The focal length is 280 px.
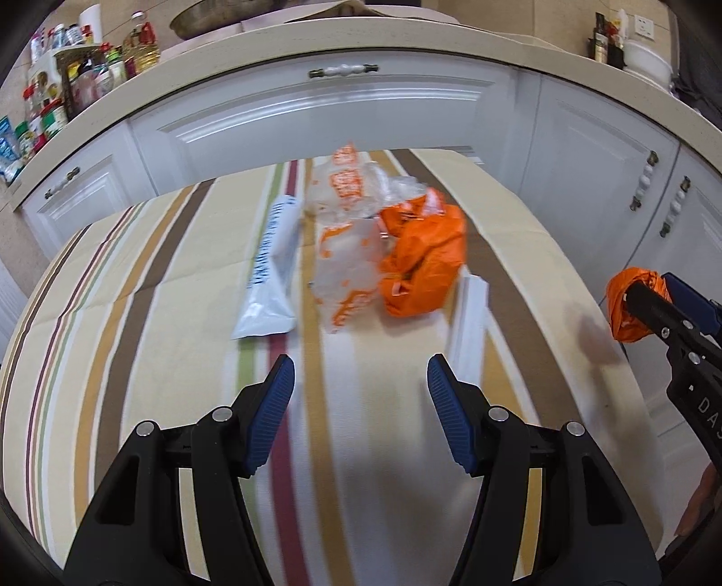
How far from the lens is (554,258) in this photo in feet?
0.659

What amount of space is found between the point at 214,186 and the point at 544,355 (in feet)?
1.385

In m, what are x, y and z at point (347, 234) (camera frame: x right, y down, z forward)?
(-0.009, -0.034, 0.163)

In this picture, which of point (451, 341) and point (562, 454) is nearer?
point (562, 454)

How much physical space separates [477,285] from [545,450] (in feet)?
0.415

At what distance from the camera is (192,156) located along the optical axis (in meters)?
0.404

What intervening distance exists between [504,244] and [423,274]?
12.0 centimetres

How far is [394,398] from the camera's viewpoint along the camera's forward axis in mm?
138

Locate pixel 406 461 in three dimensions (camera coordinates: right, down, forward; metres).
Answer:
(0.021, 0.083, 0.116)

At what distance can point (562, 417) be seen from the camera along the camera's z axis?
0.382 ft

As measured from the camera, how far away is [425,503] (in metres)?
0.100

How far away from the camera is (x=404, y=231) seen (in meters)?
0.148

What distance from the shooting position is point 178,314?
0.606 feet

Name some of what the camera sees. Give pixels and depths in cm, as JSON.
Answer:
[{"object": "white sleeve", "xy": [469, 325], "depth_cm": 15.7}, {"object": "orange bag", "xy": [424, 266], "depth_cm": 14.2}, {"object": "white pouch", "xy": [271, 275], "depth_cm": 16.2}, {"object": "striped tablecloth", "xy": [136, 316], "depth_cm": 18.6}]

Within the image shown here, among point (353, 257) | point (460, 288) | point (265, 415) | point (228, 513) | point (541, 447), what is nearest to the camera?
point (228, 513)

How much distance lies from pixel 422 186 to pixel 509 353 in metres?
0.152

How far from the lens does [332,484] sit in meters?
0.110

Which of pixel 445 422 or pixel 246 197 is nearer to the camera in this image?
pixel 445 422
